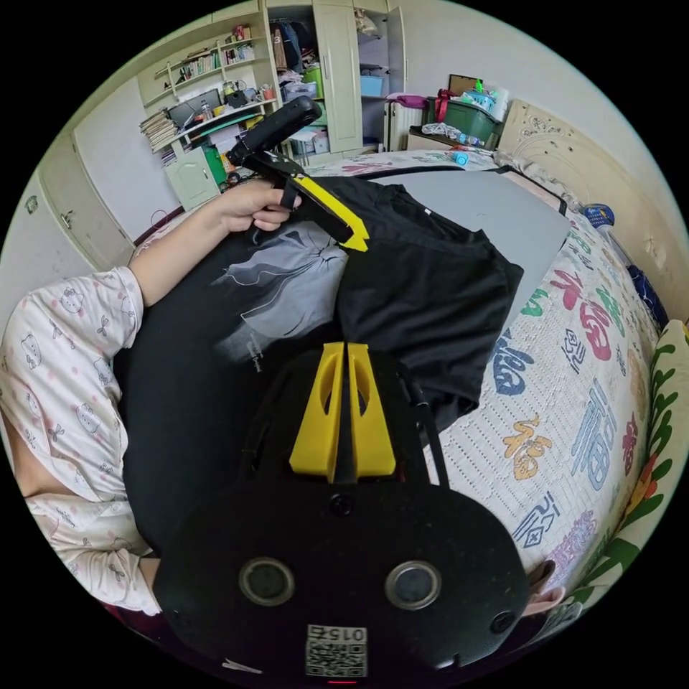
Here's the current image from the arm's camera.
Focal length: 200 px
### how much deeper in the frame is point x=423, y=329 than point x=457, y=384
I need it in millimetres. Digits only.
38

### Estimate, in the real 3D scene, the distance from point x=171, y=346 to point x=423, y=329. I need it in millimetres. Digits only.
429

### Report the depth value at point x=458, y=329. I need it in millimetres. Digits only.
259

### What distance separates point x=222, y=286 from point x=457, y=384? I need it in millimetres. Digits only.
428

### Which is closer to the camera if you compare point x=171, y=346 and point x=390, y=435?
point x=390, y=435

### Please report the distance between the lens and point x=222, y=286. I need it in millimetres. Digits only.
345

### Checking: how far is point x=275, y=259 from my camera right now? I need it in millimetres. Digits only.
358

